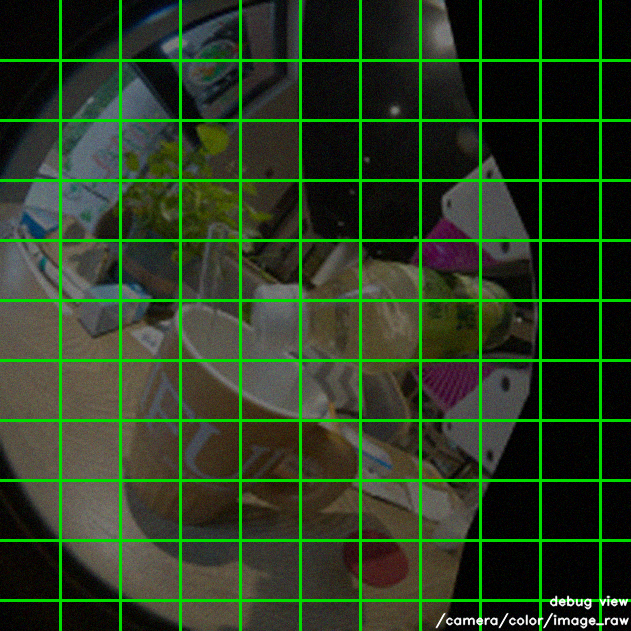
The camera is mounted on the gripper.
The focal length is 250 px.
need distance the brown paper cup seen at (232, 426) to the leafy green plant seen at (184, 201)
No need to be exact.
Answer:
about 31 cm
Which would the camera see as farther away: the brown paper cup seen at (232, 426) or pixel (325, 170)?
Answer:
pixel (325, 170)
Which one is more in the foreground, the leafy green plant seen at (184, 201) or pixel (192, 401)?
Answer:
pixel (192, 401)
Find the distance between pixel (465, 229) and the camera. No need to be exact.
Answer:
about 8 cm
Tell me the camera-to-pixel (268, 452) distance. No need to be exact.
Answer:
about 9 cm
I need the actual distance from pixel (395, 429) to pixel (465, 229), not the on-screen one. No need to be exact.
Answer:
about 105 cm
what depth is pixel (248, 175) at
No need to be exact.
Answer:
about 216 cm
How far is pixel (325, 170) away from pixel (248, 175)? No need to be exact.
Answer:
about 154 cm
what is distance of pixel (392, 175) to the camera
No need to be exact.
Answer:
about 280 cm
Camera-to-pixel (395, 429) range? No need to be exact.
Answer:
about 93 cm
